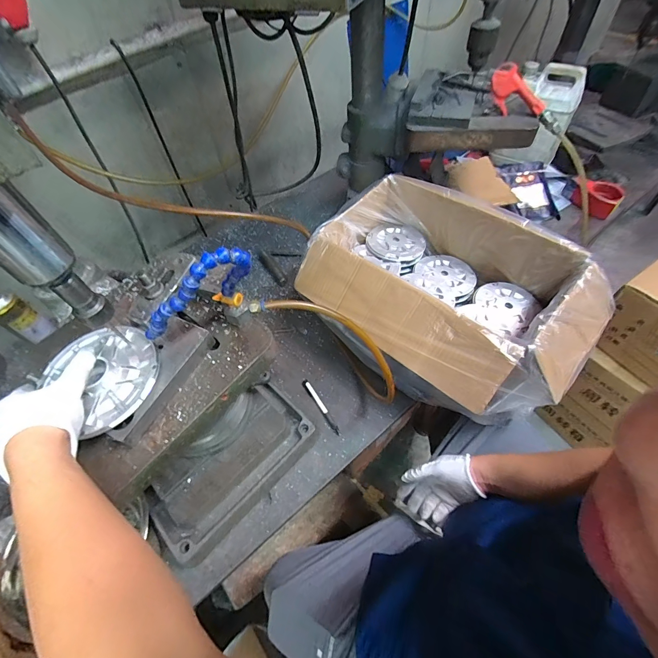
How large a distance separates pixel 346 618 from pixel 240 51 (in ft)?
4.13

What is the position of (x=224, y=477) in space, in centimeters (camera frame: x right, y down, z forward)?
(-17.7, 25.2, 58.1)

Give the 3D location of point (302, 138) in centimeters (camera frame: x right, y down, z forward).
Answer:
(-9.6, -67.6, 121.6)

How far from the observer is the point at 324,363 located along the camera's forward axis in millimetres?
768

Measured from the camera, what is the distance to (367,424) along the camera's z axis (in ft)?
2.25

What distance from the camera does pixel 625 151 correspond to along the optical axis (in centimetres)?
122.7

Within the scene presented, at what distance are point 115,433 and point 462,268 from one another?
71.6 cm

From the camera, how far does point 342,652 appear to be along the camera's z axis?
46.5 cm

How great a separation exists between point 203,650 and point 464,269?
75.6cm

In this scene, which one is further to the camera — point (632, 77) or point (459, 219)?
point (632, 77)

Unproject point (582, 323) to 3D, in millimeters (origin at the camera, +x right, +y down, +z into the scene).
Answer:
(435, -10, 587)

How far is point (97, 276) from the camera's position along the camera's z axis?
54.5 centimetres

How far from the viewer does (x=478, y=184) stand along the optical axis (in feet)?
3.19

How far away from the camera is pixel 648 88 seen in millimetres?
1280

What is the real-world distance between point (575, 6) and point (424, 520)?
1.50 metres

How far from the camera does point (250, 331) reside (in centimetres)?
45.0

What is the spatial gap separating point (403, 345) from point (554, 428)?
3.130ft

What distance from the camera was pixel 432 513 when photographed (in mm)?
567

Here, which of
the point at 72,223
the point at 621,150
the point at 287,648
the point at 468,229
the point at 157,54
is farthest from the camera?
the point at 621,150

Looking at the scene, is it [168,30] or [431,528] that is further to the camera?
[168,30]

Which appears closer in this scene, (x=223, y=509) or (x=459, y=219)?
(x=223, y=509)

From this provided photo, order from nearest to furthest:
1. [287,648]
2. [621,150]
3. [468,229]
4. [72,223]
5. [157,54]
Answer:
[287,648]
[468,229]
[157,54]
[72,223]
[621,150]

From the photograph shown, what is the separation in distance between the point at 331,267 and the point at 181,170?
2.246ft
